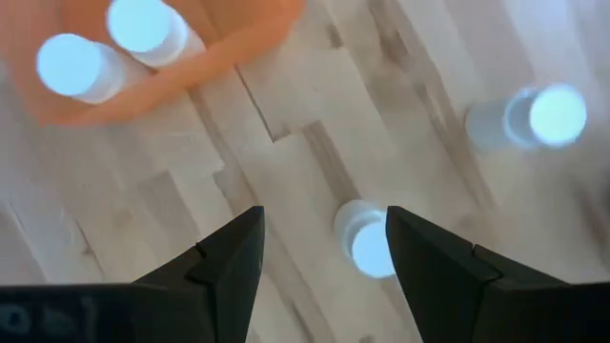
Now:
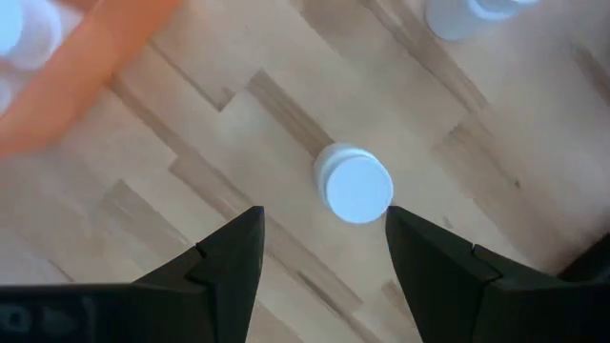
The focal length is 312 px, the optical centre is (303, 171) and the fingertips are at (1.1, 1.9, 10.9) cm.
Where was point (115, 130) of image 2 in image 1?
[180, 128]
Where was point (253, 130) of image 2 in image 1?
[295, 166]
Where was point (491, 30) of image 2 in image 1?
[514, 152]
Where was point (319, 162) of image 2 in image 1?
[344, 212]
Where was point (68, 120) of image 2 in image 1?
[144, 109]
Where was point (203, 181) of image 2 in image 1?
[238, 196]
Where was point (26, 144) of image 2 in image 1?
[108, 118]
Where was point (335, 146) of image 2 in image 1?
[363, 203]
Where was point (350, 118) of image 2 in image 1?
[380, 183]
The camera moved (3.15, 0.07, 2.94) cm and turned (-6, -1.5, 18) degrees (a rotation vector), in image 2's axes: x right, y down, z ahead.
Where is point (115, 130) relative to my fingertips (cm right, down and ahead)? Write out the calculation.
In image 1: (180, 128)
Lens distortion: small
Corrected for the turn = (180, 128) rotated by (6, 1.5, -18) degrees = (175, 135)
Disparity in x = 175 - 115 = 60 px
Pixels from centre = 175 - 303 = -128 px
Depth = (focal length × move right - pixels from centre × move ahead) / disparity = (312 × 3.15 - (-128) × 2.94) / 60 = (982.8 - (-376.32)) / 60 = 1359.12 / 60 = 22.7 cm
Right of the camera ≈ -13.8 cm
Down from the camera ≈ -3.1 cm
From the fingertips = (right, down, depth) - fingertips = (-13.8, -3.1, 22.7) - (1.1, 1.9, 10.9) = (-14.9, -5.0, 11.8) cm
Between the fingers? no
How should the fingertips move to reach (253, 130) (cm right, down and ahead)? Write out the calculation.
In image 1: (295, 166)
Lens distortion: small
Corrected for the turn = (295, 166) rotated by (6, 1.5, -18) degrees = (297, 135)
Disparity in x = 297 - 253 = 44 px
Pixels from centre = 297 - 303 = -6 px
Depth = (focal length × move right - pixels from centre × move ahead) / disparity = (312 × 3.15 - (-6) × 2.94) / 44 = (982.8 - (-17.64)) / 44 = 1000.44 / 44 = 22.7 cm
Right of the camera = (x - centre x) × depth / focal length = (253 - 303) × 22.7 / 312 = -3.6 cm
Down from the camera = (y - centre y) × depth / focal length = (130 - 171) × 22.7 / 312 = -3.0 cm
From the fingertips = (right, down, depth) - fingertips = (-3.6, -3.0, 22.7) - (1.1, 1.9, 10.9) = (-4.7, -4.9, 11.8) cm
Between the fingers? no
